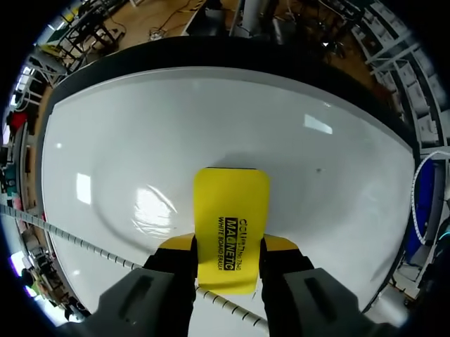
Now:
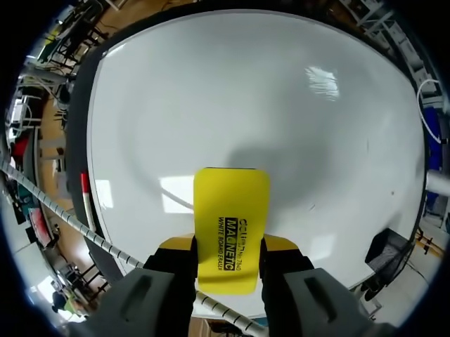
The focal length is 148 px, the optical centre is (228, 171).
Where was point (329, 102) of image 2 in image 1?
hidden
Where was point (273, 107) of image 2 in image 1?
[123, 243]
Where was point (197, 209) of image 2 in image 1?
moved
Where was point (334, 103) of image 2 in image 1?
hidden
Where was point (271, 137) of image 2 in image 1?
[124, 265]
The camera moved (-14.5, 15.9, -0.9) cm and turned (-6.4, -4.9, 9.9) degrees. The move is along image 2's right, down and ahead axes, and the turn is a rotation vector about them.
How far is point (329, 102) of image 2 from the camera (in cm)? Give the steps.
Match in image 1: hidden, so can't triangulate
Depth by eye ~ 14.4 cm
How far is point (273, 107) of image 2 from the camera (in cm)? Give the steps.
Match in image 1: (123, 243)
Lens distortion: too large to triangulate
Depth by eye ~ 15.0 cm
